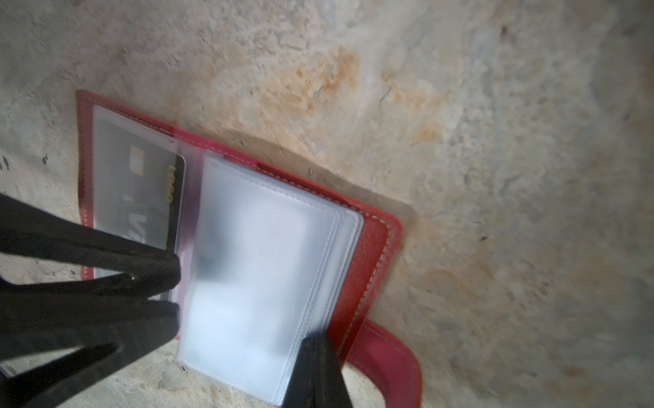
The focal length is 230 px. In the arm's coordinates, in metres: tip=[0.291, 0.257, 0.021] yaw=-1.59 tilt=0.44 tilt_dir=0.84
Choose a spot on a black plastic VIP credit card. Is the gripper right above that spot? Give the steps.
Black plastic VIP credit card: at (137, 160)
Going straight down, the gripper lands at: (319, 338)
Offset right in the picture ≈ -0.089 m
Offset up in the picture ≈ 0.073 m
Picture right, in the arm's axes = (cos(yaw), sin(yaw)) = (cos(-1.59), sin(-1.59)) = (-0.019, -1.000)
Picture up, in the arm's axes = (-sin(yaw), cos(yaw)) = (1.000, -0.019)
Move = offset right × picture right + offset up × picture up = -0.089 × (-0.019, -1.000) + 0.073 × (1.000, -0.019) = (0.075, 0.088) m
Goal = tip + move = (0.291, 0.257) + (0.075, 0.088) = (0.366, 0.345) m
Length of the move = √(0.075² + 0.088²) = 0.116 m
Lined up (within 0.02 m)? 0.116 ≥ 0.02, so no
